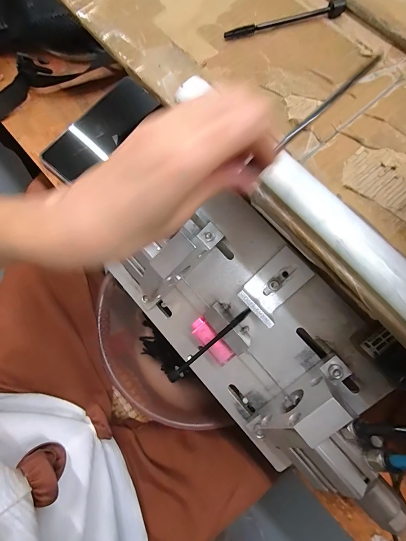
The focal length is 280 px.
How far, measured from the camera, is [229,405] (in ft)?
0.950

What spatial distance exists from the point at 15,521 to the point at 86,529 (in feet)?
0.365

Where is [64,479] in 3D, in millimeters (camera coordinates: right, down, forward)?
(-148, 224, 307)

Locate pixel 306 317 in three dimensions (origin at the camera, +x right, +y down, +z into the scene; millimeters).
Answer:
(99, 45, 274)

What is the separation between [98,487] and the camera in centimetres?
33.0

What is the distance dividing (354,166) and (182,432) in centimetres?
45.4

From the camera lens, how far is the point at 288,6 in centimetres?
23.7

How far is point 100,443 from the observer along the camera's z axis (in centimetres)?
36.3

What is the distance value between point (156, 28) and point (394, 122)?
0.208 m

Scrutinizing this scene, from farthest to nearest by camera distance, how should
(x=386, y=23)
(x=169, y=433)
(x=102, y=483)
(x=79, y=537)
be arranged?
(x=169, y=433)
(x=102, y=483)
(x=79, y=537)
(x=386, y=23)

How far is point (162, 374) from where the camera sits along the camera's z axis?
1.867ft

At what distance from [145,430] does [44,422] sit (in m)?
0.204

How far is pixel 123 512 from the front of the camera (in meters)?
0.350

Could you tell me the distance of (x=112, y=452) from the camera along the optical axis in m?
0.376

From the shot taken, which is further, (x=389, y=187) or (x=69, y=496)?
(x=69, y=496)

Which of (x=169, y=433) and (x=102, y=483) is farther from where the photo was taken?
(x=169, y=433)

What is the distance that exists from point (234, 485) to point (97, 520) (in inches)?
7.36

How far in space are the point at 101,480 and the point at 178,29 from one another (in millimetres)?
471

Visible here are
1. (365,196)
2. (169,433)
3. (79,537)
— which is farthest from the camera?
(169,433)

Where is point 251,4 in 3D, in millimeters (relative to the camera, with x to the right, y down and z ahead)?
(41, -227, 236)

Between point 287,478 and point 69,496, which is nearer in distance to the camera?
point 69,496

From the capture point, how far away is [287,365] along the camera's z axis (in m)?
0.278

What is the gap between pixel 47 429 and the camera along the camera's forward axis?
32.7cm
